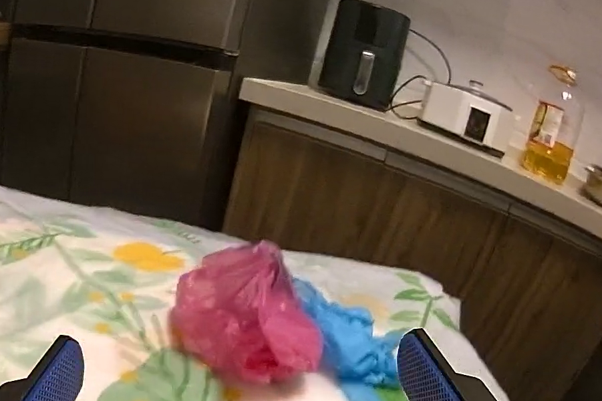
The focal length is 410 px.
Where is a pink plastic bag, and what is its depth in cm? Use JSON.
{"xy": [236, 314], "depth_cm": 22.7}
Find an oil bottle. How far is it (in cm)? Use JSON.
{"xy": [559, 115], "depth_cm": 85.2}
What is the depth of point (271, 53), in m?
0.941
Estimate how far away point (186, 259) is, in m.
0.387
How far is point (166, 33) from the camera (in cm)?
76.1
